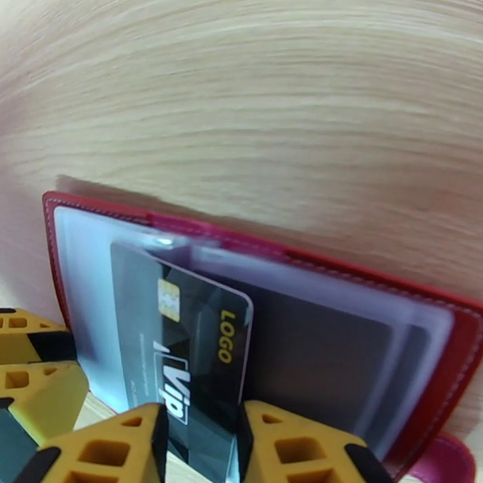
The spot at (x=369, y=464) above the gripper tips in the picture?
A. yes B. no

B

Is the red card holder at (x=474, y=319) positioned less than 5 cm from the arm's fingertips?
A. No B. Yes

A

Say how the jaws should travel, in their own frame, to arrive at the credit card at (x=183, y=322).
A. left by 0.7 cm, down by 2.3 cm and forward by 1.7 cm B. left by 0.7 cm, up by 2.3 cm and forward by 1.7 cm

B

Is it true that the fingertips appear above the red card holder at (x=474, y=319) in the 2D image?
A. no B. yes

A

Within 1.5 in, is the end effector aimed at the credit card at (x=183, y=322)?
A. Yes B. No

A

